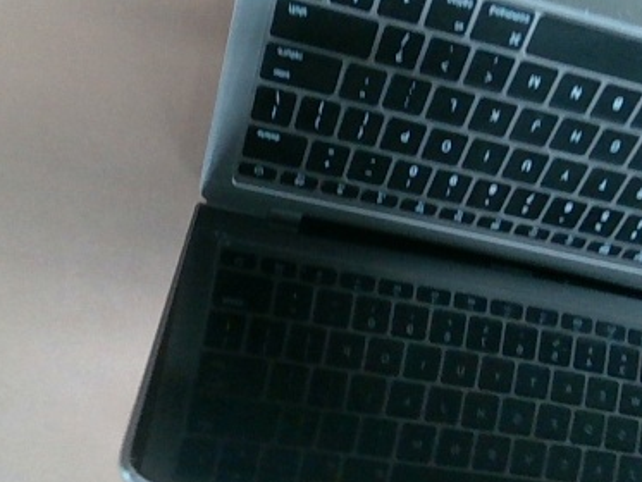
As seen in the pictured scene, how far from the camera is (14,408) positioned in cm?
38.9

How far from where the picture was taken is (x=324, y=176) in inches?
11.95

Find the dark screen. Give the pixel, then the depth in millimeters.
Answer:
[455, 400], 271 millimeters

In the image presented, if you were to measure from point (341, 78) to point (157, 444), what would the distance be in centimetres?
16.1

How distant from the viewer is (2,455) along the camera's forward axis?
1.359 ft

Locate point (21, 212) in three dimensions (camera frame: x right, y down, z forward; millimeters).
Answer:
(-143, -14, 312)

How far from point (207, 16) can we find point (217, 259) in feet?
0.325

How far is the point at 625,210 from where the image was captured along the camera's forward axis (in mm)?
319

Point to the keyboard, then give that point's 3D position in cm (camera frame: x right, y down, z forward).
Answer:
(506, 133), at (8.1, -4.7, 29.3)

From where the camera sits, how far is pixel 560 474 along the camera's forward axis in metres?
0.261

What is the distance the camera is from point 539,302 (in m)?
0.328

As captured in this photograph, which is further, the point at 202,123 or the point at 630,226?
the point at 630,226

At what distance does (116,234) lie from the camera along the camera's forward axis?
0.321m

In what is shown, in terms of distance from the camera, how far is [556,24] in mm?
264

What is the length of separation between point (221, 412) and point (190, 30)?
149mm

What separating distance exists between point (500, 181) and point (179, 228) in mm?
151

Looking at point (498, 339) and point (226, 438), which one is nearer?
point (226, 438)

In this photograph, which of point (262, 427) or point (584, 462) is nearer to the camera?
point (262, 427)

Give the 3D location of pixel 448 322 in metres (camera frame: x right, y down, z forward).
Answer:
(0.056, 0.036, 0.300)
